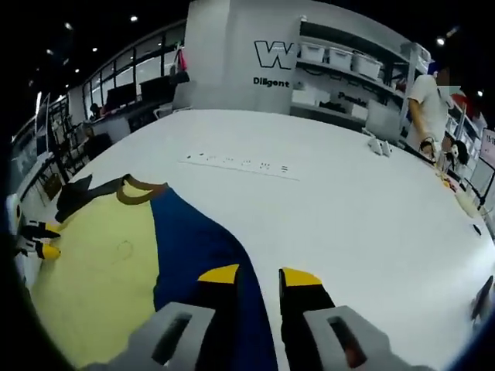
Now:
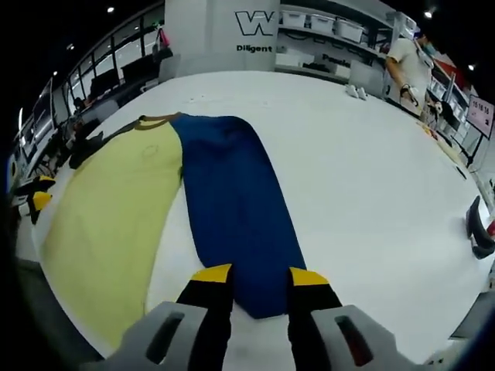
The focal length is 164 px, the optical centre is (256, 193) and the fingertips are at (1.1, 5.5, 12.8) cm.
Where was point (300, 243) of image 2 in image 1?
out of view
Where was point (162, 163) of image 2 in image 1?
[136, 276]
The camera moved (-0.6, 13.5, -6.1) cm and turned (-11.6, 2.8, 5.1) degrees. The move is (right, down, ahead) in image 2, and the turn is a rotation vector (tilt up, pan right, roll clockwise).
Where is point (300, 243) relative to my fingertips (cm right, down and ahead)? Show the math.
Match in image 1: out of view, so can't triangulate
Depth ≈ 14.5 cm
Right of the camera ≈ 4.1 cm
Down from the camera ≈ 4.7 cm
Offset = (right, down, depth) − fingertips = (4.1, 4.7, 14.5) − (1.1, 5.5, 12.8) = (3.0, -0.8, 1.7) cm
Between the fingers? no
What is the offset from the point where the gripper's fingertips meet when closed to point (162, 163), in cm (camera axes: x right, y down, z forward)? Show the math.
Match in image 1: (136, 276)
Lens distortion: too large to triangulate
Depth ≈ 20.7 cm
Right of the camera ≈ -13.7 cm
Down from the camera ≈ -4.3 cm
Offset = (right, down, depth) − fingertips = (-13.7, -4.3, 20.7) − (1.1, 5.5, 12.8) = (-14.8, -9.8, 7.9) cm
Between the fingers? no
